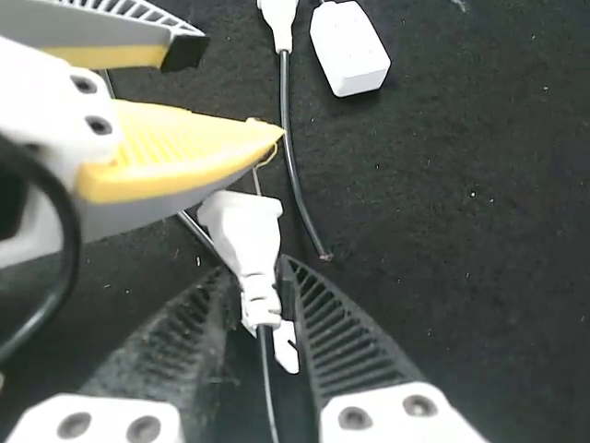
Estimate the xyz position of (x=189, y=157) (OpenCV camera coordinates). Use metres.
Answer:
(-0.022, -0.013, 0.092)

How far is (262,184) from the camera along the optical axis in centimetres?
21.9

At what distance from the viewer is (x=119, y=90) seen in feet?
0.744

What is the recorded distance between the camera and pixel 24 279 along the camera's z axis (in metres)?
0.194

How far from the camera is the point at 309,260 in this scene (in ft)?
0.689

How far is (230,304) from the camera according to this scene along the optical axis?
0.365 feet

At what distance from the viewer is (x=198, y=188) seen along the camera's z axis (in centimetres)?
9.4

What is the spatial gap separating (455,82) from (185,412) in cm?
23.8

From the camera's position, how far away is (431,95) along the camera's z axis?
244 millimetres

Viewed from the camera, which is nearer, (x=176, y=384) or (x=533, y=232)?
(x=176, y=384)

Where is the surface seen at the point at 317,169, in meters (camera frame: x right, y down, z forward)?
(0.015, -0.025, 0.224)

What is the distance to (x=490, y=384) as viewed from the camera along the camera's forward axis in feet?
0.659

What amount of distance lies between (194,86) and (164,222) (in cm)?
7.9

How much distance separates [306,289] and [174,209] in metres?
0.042

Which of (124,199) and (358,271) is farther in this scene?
(358,271)

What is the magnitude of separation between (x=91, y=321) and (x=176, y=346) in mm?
124

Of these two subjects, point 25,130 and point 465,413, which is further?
point 465,413
